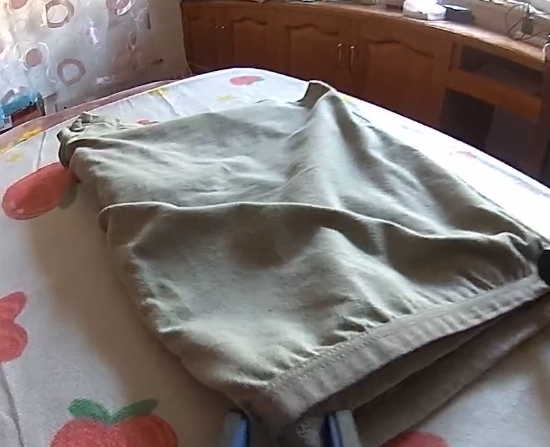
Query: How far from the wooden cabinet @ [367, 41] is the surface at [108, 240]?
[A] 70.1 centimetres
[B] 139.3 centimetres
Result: B
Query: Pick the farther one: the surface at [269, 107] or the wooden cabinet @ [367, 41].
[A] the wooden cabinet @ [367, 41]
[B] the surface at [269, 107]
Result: A
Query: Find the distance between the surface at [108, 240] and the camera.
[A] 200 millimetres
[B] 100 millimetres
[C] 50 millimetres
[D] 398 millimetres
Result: A
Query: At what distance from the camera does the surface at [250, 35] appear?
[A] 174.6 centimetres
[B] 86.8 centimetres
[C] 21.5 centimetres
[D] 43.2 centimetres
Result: A
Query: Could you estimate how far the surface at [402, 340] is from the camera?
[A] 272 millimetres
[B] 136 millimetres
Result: B
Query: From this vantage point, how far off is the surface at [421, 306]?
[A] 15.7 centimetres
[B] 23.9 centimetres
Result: A
